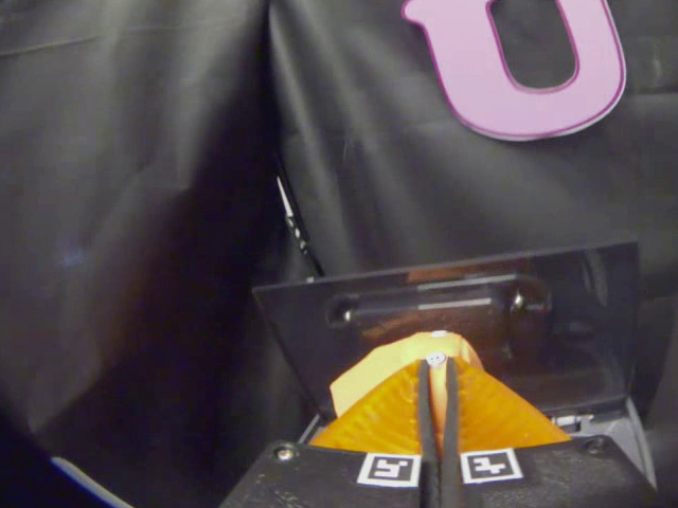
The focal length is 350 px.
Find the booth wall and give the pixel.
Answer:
[107,174]

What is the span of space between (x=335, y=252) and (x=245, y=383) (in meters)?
0.243

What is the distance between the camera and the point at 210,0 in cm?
34.4

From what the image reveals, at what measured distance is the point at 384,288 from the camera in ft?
0.885

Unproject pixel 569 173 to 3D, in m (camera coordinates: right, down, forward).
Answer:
(0.301, -0.122, 0.374)

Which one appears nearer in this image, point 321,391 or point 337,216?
point 321,391

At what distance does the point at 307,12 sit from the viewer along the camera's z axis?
17.21 inches

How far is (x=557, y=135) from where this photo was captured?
0.359m

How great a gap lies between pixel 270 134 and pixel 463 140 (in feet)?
0.897

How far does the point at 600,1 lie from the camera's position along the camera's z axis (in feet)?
0.725

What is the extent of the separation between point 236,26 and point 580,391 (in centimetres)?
63.5

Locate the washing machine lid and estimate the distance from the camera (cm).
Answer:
(449, 320), 24.8 cm

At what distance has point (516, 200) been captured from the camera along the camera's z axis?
0.431 metres

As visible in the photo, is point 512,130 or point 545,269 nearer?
point 545,269

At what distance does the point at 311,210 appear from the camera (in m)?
0.481

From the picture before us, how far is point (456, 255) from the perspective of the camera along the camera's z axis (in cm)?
51.1

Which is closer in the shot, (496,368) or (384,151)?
(496,368)

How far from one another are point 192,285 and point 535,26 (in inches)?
21.75

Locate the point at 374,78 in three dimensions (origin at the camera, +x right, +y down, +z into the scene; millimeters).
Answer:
(38, -300, 460)
